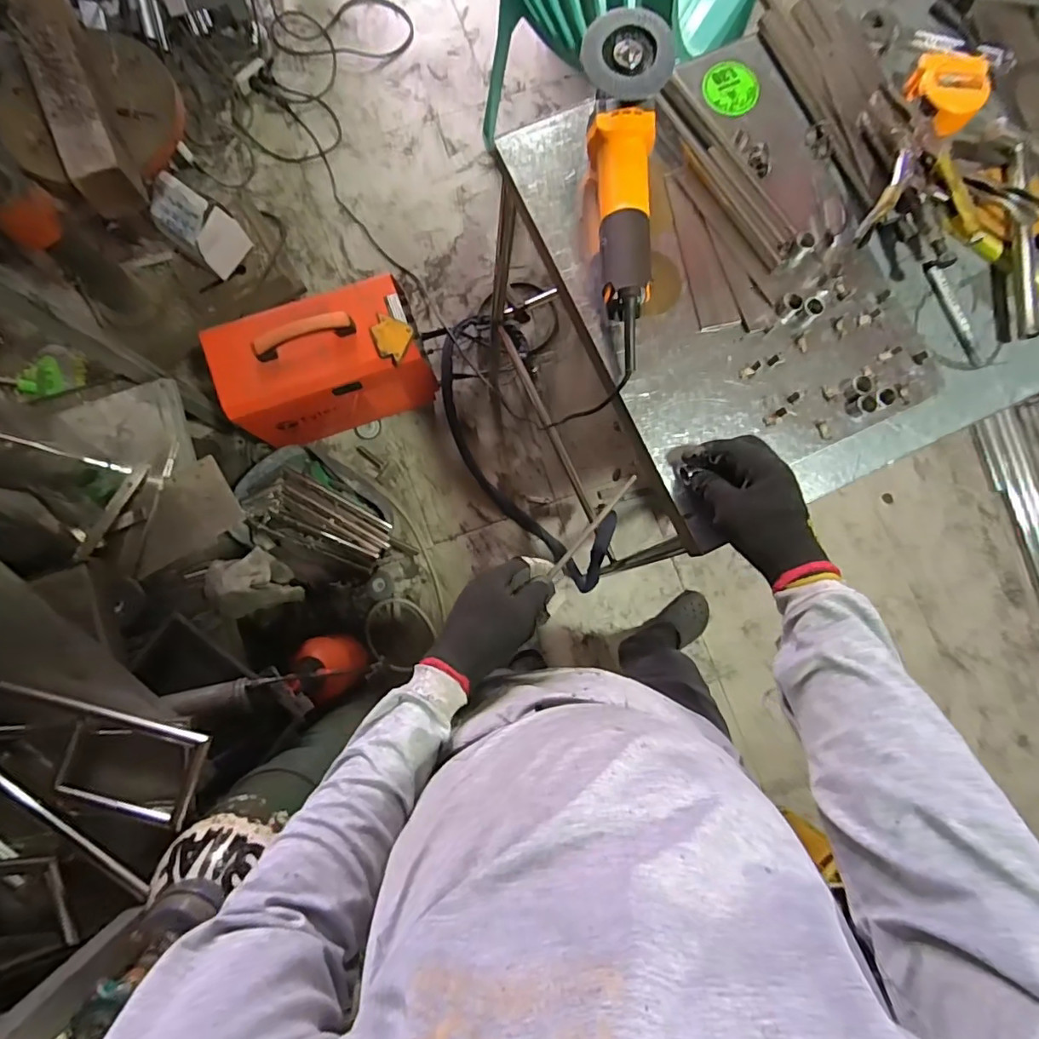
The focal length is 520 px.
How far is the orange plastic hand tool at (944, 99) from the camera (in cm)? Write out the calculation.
Opposite edges: (902, 91), (991, 90)
Actual size parallel to the image plane ≈ 10.5 cm
Size in pixels = sqrt((991 - 902)^2 + (91 - 90)^2) = 89 px
Distance = focal length * actual size / size in pixels = 520 * 10.5 / 89 = 61.3 cm
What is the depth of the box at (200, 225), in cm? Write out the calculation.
Opposite edges: (153, 187), (246, 257)
Actual size parallel to the image plane ≈ 28.7 cm
Size in pixels = sqrt((246 - 153)^2 + (257 - 187)^2) = 116 px
Distance = focal length * actual size / size in pixels = 520 * 28.7 / 116 = 128.7 cm
